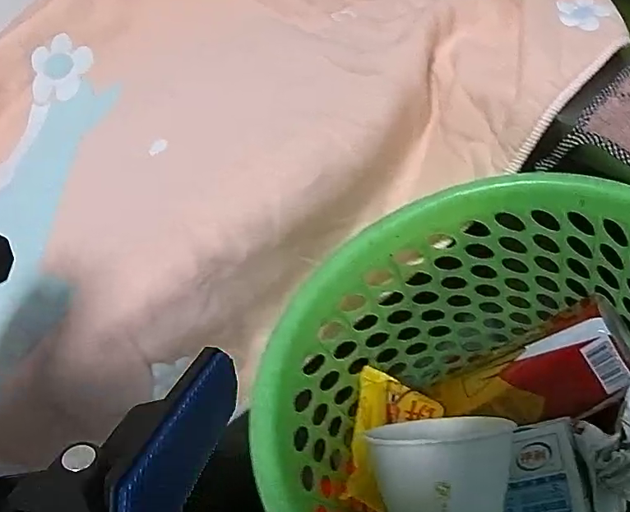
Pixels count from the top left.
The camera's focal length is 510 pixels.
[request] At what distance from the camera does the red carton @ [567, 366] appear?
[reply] 26.9cm.
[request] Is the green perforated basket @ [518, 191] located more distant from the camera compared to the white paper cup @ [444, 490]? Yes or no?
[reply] Yes.
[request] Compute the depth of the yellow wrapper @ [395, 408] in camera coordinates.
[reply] 30.6cm.
